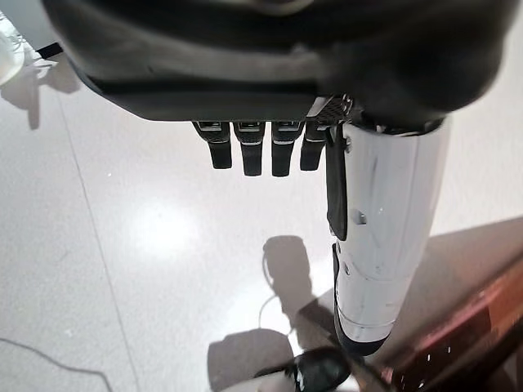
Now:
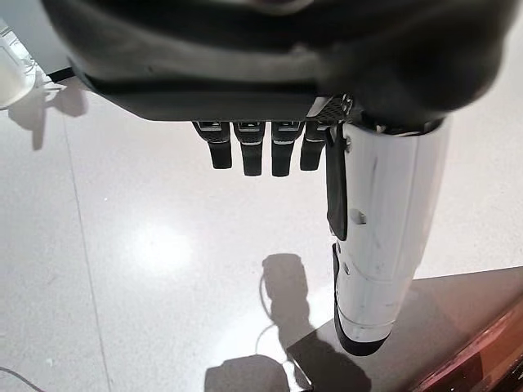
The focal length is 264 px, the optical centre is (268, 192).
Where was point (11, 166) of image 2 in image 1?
[10, 146]
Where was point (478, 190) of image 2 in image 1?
[485, 149]
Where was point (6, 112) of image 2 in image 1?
[0, 92]
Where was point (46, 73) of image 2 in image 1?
[35, 49]
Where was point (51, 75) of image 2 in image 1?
[40, 51]
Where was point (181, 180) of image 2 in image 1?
[184, 153]
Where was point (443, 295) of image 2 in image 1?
[451, 252]
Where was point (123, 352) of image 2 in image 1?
[140, 320]
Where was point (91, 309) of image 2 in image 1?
[105, 282]
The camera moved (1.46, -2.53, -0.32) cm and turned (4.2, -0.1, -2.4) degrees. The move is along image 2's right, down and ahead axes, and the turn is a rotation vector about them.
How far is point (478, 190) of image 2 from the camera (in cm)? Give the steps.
Match in image 1: (485, 149)
Lens distortion: small
Without the rotation = (485, 149) rotated by (-4.2, 0.1, 2.4) degrees = (485, 178)
Disparity in y = 178 - 190 = -12 px
Pixels from centre = 178 - 192 = -14 px
Depth = (focal length × move down - pixels from centre × move ahead) / disparity = (264 × (-2.53) - (-14) × (-0.32)) / (-12) = (-667.92 - 4.48) / (-12) = -672.4 / (-12) = 56.0 cm
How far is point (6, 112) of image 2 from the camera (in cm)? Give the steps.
Match in image 1: (0, 92)
Lens distortion: small
Without the rotation = (0, 92) rotated by (-4.2, 0.1, 2.4) degrees = (12, 103)
Disparity in y = 103 - 112 = -9 px, too small to triangulate
Estimated depth ≈ 77.7 cm
